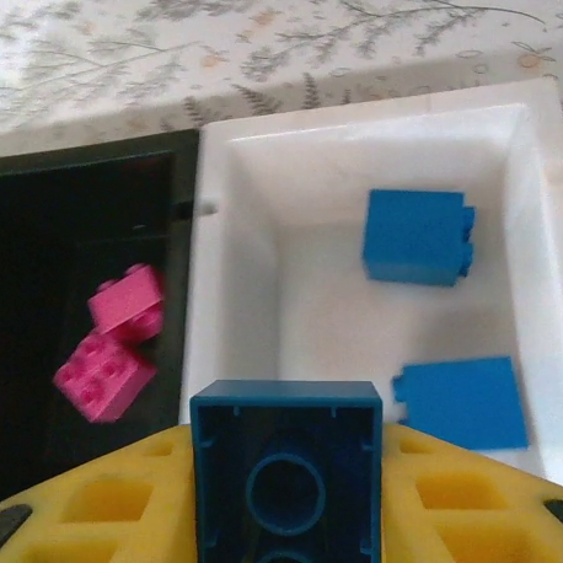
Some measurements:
**Is the blue lego at 285,449's pixel column index in the image higher than the blue brick at 464,402's?**
No.

**Putting the magenta brick at 102,377 into the spot the blue lego at 285,449 currently occupies means moving it which way in the image, left or right?**
Right.

**If a function returns true when its first argument is nearer the camera, does `check(the blue brick at 464,402, the blue lego at 285,449)` return true?**
No.

**Sweeping a sheet leftward across the whole view, which ends up covered first: the blue brick at 464,402 or the magenta brick at 102,377?**
The blue brick.

**When rendering a z-buffer whose values increase with distance from the camera, which has the smaller value, the blue brick at 464,402 or the blue lego at 285,449?**
The blue lego.

